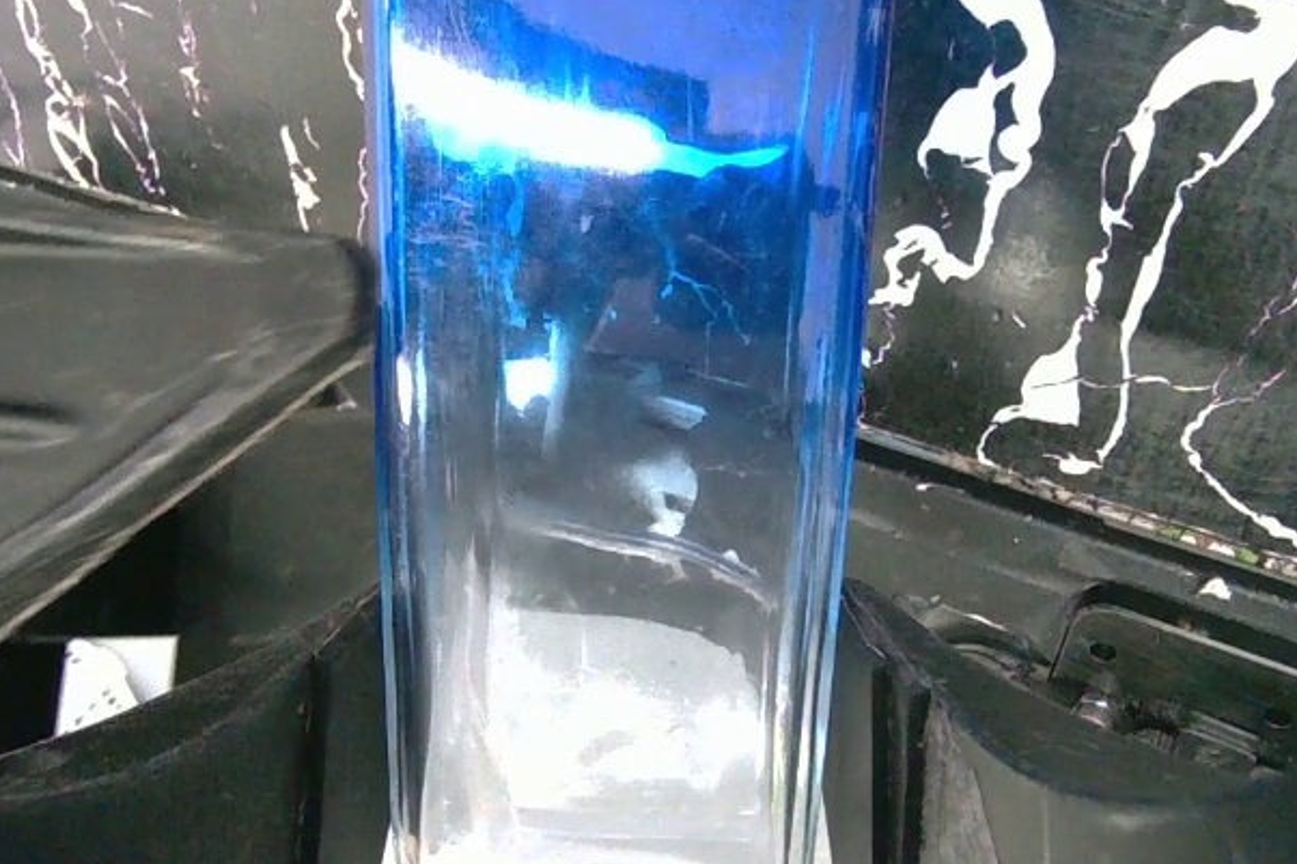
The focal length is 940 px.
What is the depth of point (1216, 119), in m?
0.168
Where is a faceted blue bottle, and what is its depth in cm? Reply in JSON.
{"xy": [625, 117], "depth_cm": 10.3}
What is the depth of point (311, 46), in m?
0.273
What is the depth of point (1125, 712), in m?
0.245
